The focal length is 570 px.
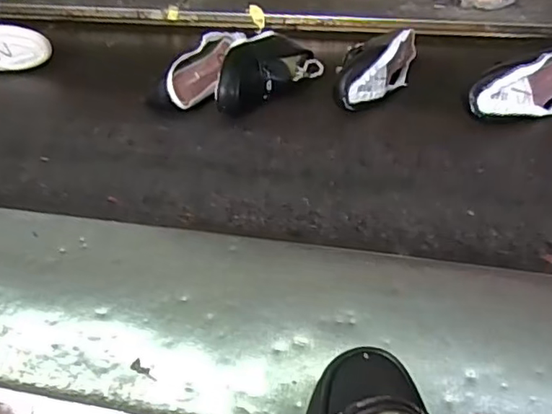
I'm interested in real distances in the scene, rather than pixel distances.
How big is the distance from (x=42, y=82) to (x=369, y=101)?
0.600 metres

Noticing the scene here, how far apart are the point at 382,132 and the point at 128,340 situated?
1.640 ft

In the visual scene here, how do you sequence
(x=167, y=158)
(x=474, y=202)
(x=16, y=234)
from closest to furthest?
(x=16, y=234)
(x=474, y=202)
(x=167, y=158)

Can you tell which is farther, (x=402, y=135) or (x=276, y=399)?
(x=402, y=135)

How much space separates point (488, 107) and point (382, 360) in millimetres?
525

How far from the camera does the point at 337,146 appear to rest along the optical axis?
0.823 meters

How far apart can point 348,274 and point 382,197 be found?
0.653 ft

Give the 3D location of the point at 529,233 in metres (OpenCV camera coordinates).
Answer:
(0.290, 0.030, 0.655)

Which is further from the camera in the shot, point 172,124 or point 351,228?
point 172,124

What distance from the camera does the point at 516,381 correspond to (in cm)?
45.2

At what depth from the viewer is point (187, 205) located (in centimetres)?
72.9

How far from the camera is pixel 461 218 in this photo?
674mm

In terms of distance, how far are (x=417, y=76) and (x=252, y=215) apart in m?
0.453

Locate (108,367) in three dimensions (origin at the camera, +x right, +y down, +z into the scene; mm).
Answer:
(-143, 137, 491)

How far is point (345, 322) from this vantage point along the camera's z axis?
0.511 metres

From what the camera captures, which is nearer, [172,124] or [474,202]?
[474,202]

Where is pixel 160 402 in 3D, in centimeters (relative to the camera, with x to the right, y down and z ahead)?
(-9.2, 15.5, 45.7)

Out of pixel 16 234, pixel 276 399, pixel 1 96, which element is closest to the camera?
pixel 276 399

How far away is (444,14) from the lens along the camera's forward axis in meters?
1.135

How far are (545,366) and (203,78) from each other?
2.178ft

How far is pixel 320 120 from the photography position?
2.899ft

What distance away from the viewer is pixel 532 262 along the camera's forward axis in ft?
2.006

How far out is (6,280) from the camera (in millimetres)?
585
